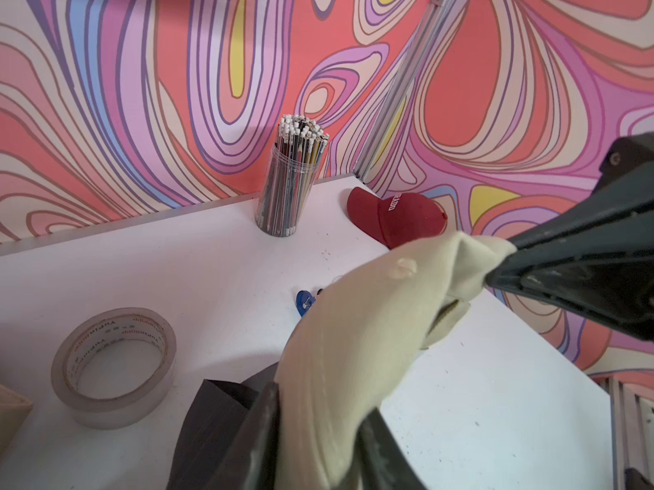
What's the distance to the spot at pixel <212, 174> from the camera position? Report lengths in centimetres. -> 51.1
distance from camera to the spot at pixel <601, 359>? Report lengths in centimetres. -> 61.5
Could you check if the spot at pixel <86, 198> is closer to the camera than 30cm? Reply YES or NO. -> NO.
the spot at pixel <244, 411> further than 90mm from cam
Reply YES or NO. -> YES.
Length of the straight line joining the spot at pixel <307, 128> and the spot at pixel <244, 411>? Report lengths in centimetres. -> 35.1
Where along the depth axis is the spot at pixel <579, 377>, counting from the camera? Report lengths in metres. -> 0.564
